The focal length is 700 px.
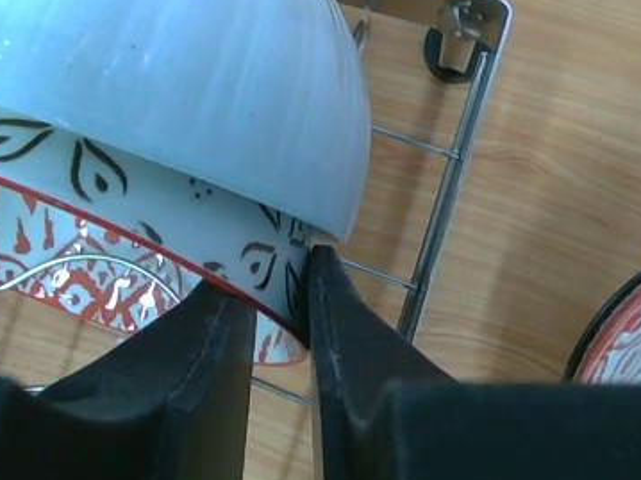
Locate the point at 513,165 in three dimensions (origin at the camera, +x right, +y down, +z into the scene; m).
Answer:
(0.065, -0.026, 0.235)

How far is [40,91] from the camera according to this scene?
94mm

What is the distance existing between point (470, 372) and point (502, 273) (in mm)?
34

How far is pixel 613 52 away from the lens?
234mm

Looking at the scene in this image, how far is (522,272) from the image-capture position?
0.233 metres

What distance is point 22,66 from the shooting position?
9.4 cm

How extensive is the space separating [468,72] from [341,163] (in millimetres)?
122

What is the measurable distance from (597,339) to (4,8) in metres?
0.137

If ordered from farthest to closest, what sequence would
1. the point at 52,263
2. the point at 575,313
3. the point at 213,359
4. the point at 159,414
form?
the point at 575,313 > the point at 52,263 > the point at 213,359 > the point at 159,414

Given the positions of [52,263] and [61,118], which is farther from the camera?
[52,263]

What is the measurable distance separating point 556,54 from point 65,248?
17.1 centimetres

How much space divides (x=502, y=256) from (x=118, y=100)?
0.165 metres

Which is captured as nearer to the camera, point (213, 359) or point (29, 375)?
point (213, 359)

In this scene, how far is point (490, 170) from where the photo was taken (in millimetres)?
236

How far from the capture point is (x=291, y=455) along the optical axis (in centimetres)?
23.6

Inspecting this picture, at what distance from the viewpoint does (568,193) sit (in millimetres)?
233

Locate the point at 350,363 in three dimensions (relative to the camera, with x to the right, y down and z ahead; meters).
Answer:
(0.004, 0.015, 0.087)

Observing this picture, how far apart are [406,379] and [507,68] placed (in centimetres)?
18.1

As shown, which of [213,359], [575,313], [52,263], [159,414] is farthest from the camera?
[575,313]

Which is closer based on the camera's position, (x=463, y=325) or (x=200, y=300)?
(x=200, y=300)

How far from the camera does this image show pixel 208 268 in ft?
0.355

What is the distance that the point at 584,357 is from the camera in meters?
0.163

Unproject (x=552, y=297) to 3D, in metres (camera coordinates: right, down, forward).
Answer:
(0.076, 0.018, 0.232)
